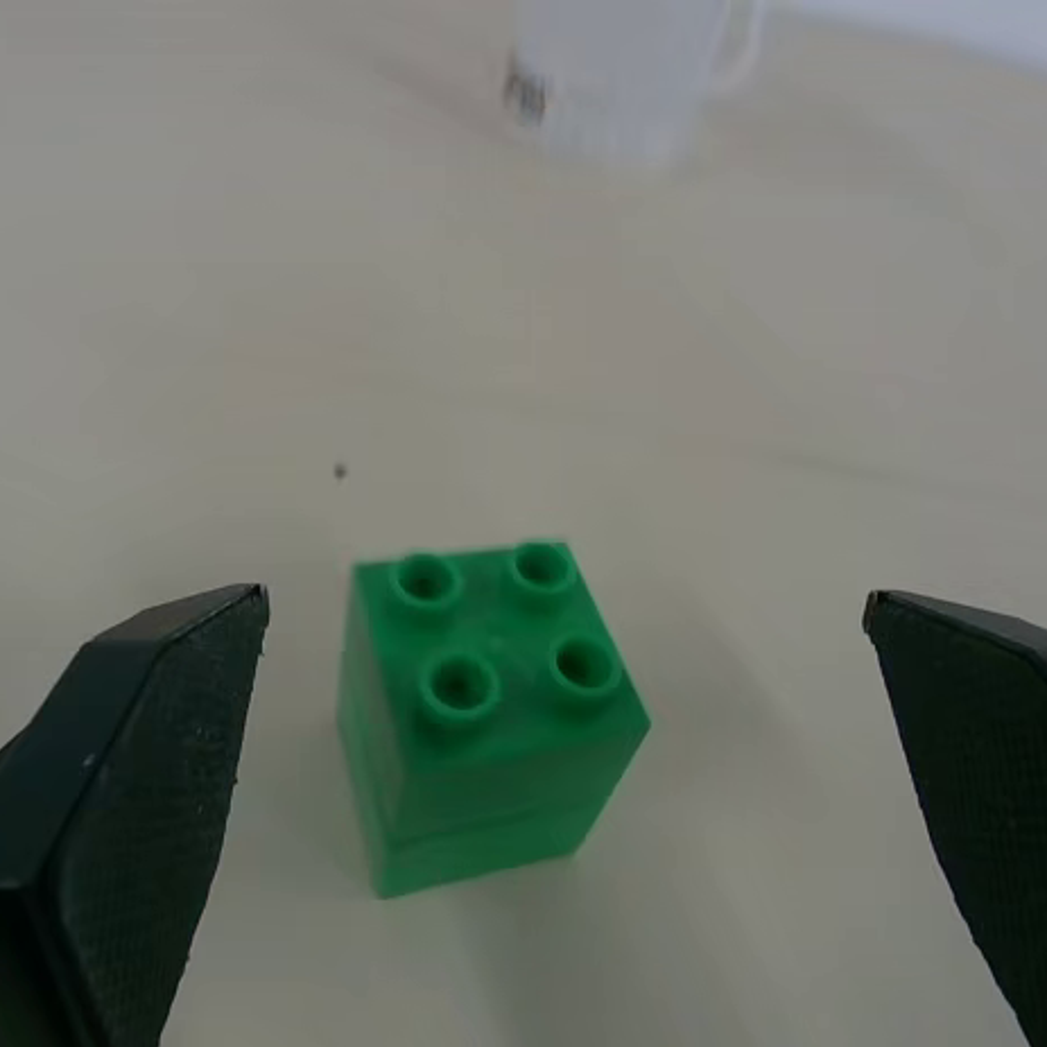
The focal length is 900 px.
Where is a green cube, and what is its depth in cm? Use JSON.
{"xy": [491, 713], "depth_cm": 10.6}
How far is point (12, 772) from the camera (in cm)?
6.2
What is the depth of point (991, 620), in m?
0.09
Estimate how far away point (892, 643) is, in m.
0.10
